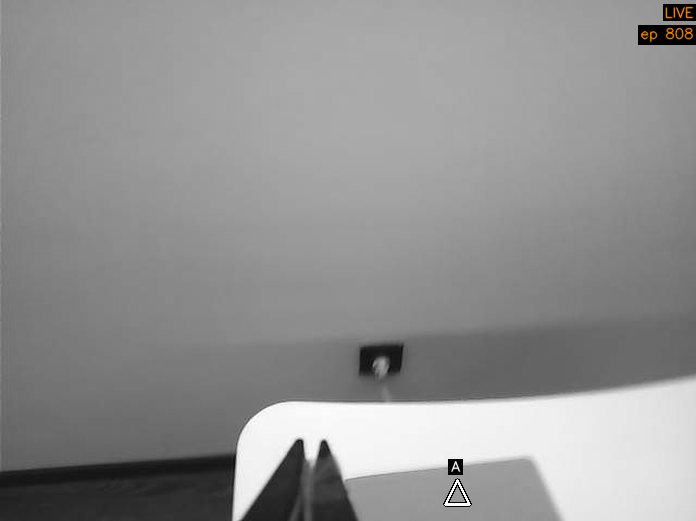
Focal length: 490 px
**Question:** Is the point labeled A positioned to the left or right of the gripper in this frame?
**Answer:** right

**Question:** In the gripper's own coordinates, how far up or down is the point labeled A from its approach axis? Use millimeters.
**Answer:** down 319

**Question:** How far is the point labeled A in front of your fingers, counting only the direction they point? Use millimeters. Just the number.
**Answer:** 227

